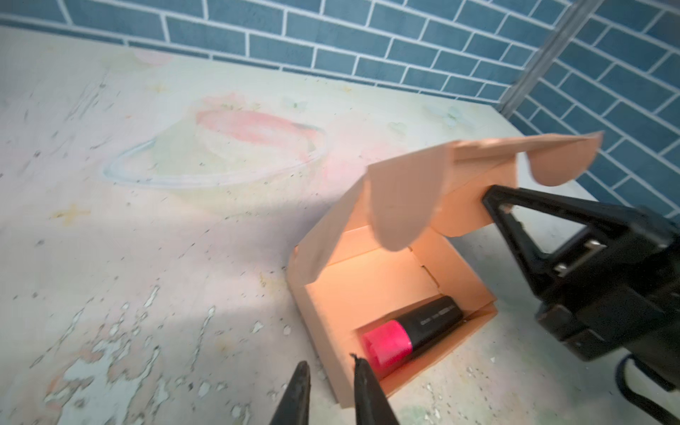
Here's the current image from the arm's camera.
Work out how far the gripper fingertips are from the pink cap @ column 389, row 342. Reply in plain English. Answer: Straight-line range from the fingertips to the pink cap @ column 389, row 342: 11 cm.
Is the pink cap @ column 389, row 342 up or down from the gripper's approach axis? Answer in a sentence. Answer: In the gripper's own frame, pointing straight at the pink cap @ column 389, row 342 requires the gripper to move down.
